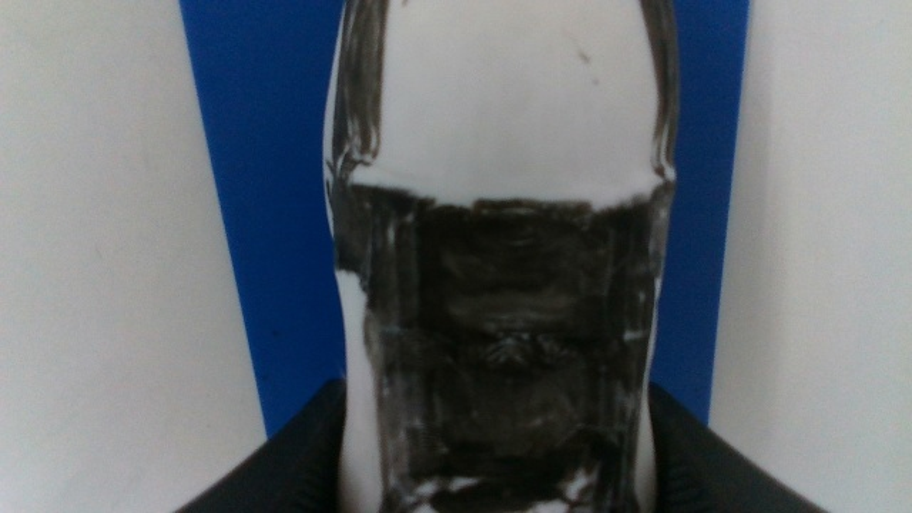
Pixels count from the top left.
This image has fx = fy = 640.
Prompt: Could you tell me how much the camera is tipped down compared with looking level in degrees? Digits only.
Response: 71

